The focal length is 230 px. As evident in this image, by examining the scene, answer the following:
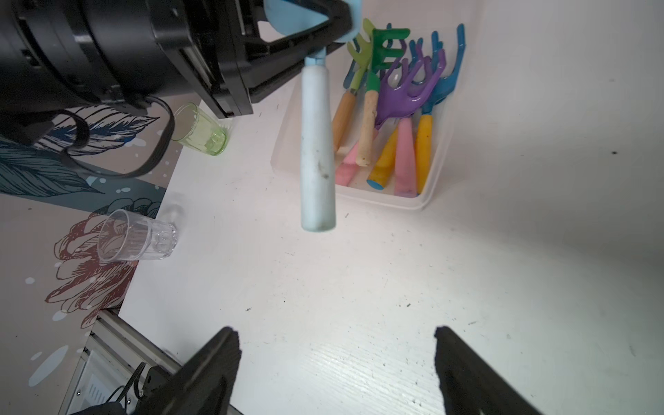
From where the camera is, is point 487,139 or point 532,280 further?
point 487,139

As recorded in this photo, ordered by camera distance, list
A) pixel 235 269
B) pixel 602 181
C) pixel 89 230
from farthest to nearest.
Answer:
pixel 89 230, pixel 235 269, pixel 602 181

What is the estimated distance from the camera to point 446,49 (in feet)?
1.13

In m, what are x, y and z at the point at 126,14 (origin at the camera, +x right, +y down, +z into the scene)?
(-0.093, -0.080, 0.105)

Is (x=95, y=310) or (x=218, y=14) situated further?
(x=95, y=310)

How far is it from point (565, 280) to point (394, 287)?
168 millimetres

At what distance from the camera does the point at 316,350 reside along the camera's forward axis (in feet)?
1.00

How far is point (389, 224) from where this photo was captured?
1.020 feet

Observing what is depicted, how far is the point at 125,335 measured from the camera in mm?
434

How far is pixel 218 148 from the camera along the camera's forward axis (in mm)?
464

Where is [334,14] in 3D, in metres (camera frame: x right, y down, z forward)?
(0.002, -0.098, 0.128)

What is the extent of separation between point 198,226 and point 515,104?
52.6 centimetres

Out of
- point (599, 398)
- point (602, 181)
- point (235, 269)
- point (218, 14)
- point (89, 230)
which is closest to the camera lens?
point (218, 14)

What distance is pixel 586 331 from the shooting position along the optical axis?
0.22 metres

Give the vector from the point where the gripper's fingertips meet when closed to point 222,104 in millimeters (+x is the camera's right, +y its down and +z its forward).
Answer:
(-70, -111, 53)

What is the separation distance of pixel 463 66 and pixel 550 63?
0.10 m

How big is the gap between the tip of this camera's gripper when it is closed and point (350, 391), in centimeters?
24.1

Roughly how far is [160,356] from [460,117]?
58.5cm

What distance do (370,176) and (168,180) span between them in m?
0.50

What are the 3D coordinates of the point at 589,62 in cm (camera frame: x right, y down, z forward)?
(30.5, -15.8, 27.4)

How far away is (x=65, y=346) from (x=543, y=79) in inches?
34.75

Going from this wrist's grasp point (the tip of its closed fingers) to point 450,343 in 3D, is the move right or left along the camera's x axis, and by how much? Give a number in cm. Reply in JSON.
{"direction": "right", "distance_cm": 4.2}

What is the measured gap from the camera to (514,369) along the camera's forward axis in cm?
23.1

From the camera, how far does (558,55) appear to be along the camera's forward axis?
28.8cm

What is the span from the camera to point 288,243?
359 mm

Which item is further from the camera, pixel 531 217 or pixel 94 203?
pixel 94 203

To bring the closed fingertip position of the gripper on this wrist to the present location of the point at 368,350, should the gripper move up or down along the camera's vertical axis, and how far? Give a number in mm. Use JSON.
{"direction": "down", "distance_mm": 113}
